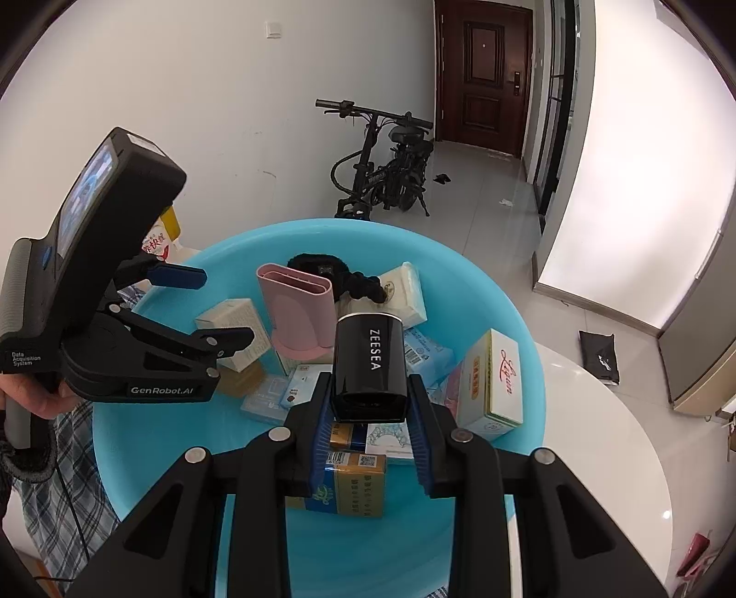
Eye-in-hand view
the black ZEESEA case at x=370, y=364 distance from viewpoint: 0.108 m.
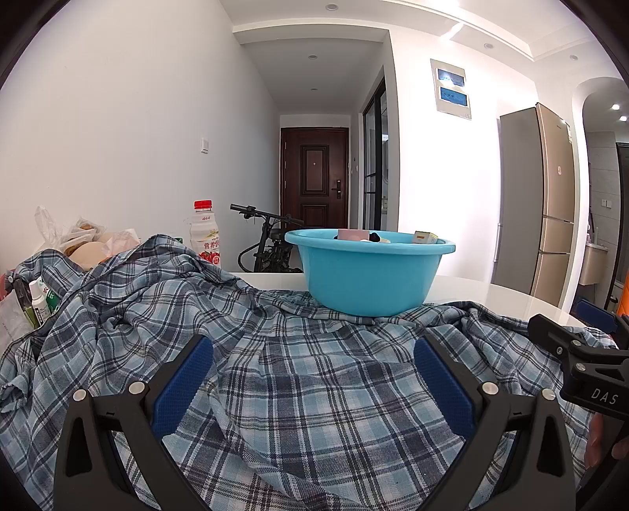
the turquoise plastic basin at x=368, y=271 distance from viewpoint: 0.316 m.
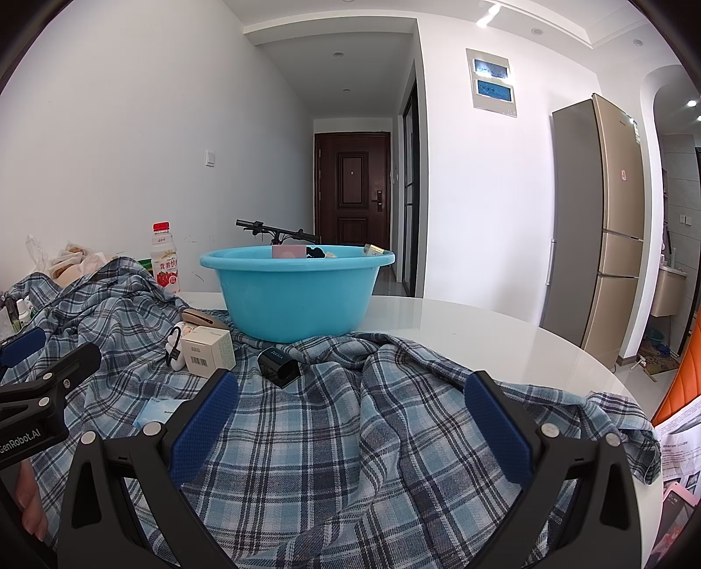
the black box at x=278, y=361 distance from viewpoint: 0.280 m.
